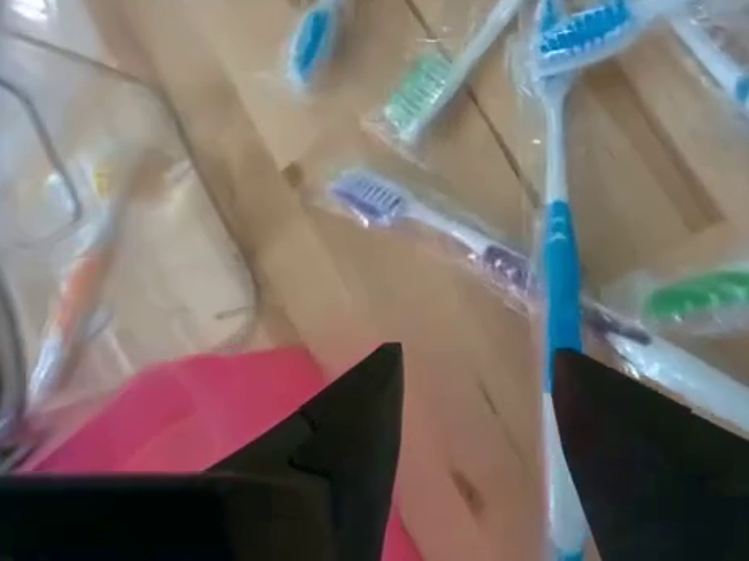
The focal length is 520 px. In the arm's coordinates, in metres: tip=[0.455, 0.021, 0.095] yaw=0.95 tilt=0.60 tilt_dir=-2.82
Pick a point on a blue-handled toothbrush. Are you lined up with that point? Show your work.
Blue-handled toothbrush: pixel (557, 257)
Spot straight below the gripper: (560, 334)
Offset right in the image ~ -0.002 m
Offset up in the image ~ 0.025 m
Image right, in the arm's axes = (cos(yaw), sin(yaw)) = (cos(0.95), sin(0.95)) = (0.582, 0.813)
Image up, in the arm's axes = (-sin(yaw), cos(yaw)) = (-0.813, 0.582)
Move = offset right * image right + offset up * image up = -0.002 * (0.582, 0.813) + 0.025 * (-0.813, 0.582) = (-0.021, 0.013) m
Target = tip + move = (0.455, 0.021) + (-0.021, 0.013) = (0.434, 0.034) m
Distance to move = sqrt((-0.021)**2 + 0.013**2) = 0.025 m
Lined up (within 0.02 m)? 0.025 >= 0.02, so no
